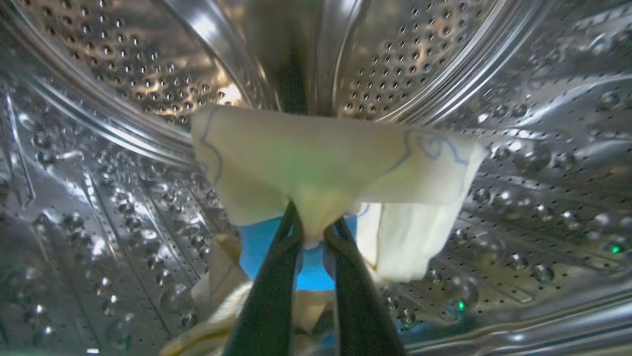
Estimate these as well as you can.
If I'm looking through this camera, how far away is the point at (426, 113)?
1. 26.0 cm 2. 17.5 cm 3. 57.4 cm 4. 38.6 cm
1
